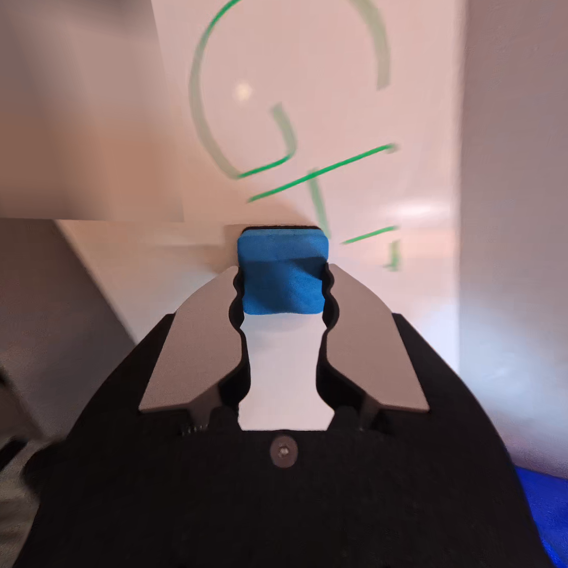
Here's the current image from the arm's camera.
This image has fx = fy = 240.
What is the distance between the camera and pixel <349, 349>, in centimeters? 7.8 cm.
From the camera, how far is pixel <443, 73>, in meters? 0.117 m.
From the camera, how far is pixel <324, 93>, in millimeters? 120 mm.
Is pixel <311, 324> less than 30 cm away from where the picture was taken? Yes.
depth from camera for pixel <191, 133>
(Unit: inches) 5.0 in.
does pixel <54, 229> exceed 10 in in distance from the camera No.
